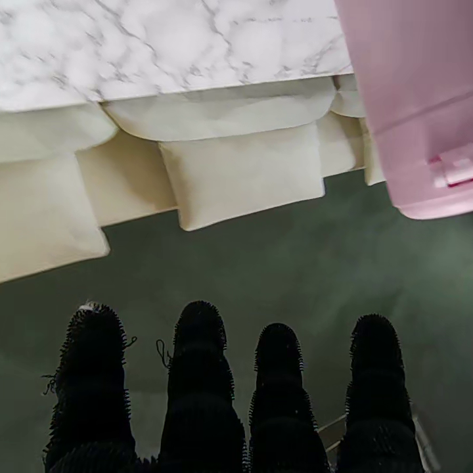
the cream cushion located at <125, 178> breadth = 12 cm
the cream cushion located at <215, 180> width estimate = 14 cm
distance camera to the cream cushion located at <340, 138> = 76 cm
